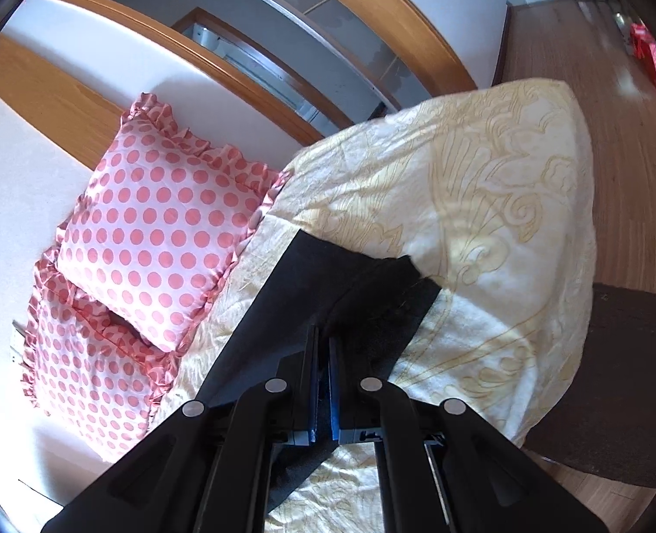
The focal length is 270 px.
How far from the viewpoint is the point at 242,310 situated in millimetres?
320

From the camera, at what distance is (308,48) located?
1813 mm

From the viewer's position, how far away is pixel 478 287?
0.122 m

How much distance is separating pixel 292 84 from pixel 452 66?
57.45 inches

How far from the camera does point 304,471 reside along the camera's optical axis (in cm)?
12.9

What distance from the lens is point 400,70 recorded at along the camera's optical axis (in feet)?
3.829

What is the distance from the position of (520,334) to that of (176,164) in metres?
0.527

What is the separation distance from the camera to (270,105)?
61.0 centimetres

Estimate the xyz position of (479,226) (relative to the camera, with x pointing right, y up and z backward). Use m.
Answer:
(0.088, 0.023, -0.137)

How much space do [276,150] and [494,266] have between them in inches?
25.52

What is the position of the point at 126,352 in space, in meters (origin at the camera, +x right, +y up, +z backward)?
(-0.456, -0.197, -0.457)

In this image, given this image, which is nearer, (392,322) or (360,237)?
(392,322)

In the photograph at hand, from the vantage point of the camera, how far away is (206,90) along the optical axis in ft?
1.706

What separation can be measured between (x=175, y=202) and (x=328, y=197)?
0.962 feet

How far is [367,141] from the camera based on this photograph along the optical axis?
30.6 cm

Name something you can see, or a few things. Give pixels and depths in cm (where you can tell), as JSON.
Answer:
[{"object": "cream quilt", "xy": [497, 199], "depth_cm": 13.4}, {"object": "dark mat", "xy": [619, 372]}]

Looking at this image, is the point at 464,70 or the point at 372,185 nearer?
the point at 372,185

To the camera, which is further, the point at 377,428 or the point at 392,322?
the point at 392,322
